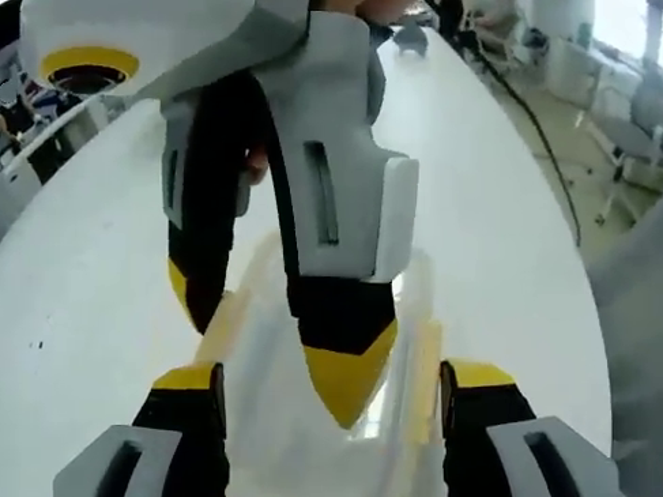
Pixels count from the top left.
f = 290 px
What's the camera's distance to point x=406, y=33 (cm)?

71.4 cm or so.

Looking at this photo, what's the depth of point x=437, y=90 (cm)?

Maybe 50.0 cm.

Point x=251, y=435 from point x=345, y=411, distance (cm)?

approx 11.4 cm

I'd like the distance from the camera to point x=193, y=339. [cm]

Approximately 21.3 cm.

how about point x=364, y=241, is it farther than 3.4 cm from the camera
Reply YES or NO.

YES.

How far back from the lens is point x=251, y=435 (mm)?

Looks like 162 mm.

